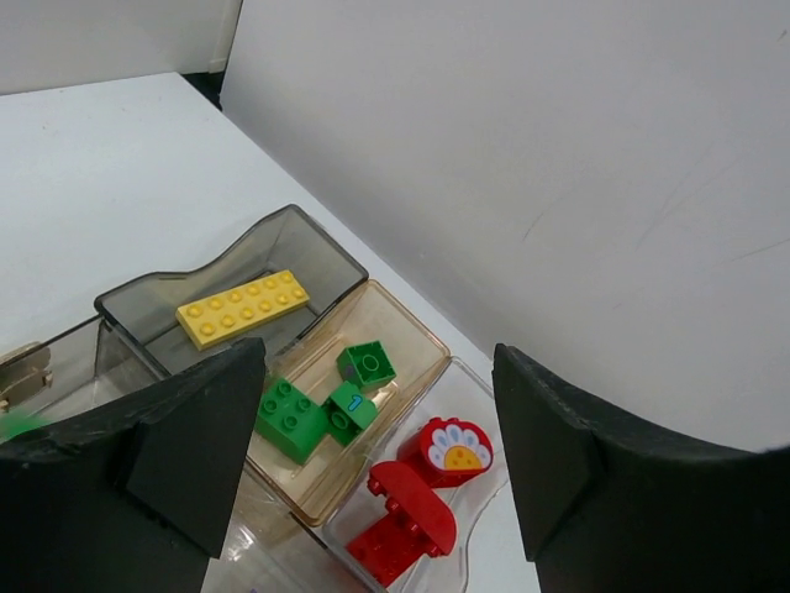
Relative to the yellow brick located at (228, 314), which way is the green brick located at (352, 413) in the photo: right or left?
Answer: right
Quick one: the green brick located at (352, 413) wider than 2.8 inches?
Answer: no
In the wrist camera image, which vertical direction is the yellow brick located at (228, 314) from the green brick located at (352, 413)? Reply with down or up.
Answer: up
If someone slid the yellow brick located at (228, 314) over to the lego brick located at (291, 423), would it travel up or down in the frame?
Answer: down
